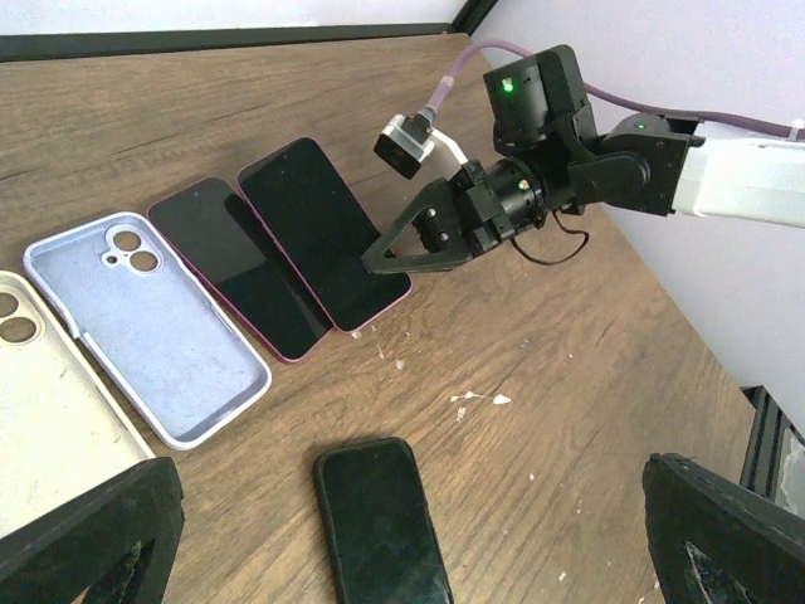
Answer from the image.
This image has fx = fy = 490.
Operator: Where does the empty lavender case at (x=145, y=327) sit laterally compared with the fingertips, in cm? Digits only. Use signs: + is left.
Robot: +16.3
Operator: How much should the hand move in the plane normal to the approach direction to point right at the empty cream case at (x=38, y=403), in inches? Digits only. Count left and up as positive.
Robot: +7.7, -3.2
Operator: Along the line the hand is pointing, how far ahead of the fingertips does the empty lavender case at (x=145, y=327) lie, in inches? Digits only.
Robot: 7.8
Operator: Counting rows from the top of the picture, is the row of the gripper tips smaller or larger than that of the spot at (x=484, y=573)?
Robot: smaller
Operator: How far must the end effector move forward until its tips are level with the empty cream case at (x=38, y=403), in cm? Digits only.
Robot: 13.9
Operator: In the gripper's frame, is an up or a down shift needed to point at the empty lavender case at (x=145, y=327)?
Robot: down
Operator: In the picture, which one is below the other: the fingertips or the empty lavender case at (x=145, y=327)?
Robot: the fingertips
